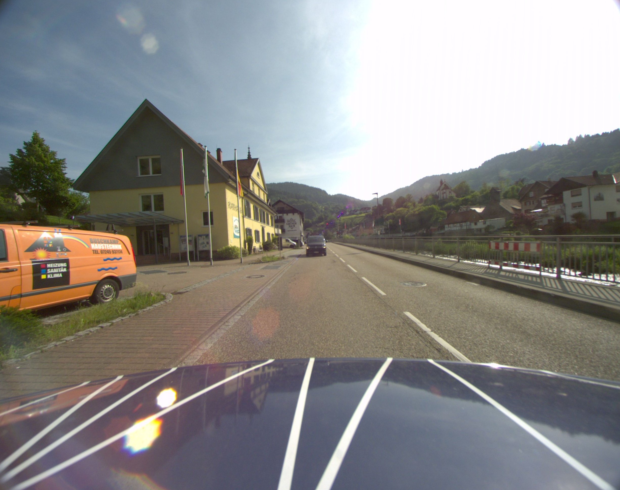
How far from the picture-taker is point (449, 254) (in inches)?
460

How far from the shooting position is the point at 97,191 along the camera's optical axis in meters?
20.2

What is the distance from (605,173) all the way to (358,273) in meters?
75.0

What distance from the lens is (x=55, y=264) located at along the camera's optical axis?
4.71m

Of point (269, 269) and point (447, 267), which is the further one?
point (269, 269)

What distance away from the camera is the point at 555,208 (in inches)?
2093

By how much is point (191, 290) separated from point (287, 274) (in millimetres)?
4496

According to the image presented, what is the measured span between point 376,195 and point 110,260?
24.5 m

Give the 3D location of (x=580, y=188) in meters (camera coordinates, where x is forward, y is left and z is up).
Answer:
(46.64, -55.73, 11.74)

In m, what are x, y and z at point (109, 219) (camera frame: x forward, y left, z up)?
(17.28, 14.99, 1.89)

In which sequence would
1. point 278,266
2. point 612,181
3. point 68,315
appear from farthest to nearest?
point 612,181
point 278,266
point 68,315

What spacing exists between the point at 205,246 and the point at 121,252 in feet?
43.2

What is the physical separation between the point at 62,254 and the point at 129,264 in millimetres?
1643

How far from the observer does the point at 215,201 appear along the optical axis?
65.2 feet

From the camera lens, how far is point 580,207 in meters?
46.8

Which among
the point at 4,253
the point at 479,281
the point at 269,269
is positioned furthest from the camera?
the point at 269,269

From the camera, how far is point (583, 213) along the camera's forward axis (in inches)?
1807

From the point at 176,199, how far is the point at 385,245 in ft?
65.3

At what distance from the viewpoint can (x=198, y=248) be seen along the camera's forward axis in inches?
748

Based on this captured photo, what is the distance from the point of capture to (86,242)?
17.8 ft

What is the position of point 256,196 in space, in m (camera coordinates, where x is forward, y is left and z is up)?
(28.93, 6.67, 6.06)

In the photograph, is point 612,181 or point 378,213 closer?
point 378,213

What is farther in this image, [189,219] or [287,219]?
[287,219]
